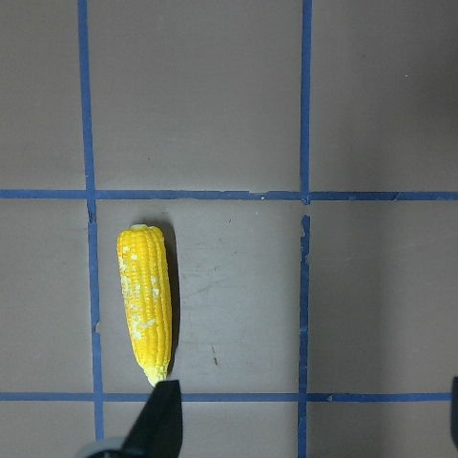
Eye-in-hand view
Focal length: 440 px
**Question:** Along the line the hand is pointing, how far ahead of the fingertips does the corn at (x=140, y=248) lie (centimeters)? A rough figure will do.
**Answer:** That'd be 30cm.

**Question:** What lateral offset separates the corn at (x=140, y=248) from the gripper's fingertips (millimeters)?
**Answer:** Should be 157mm left.

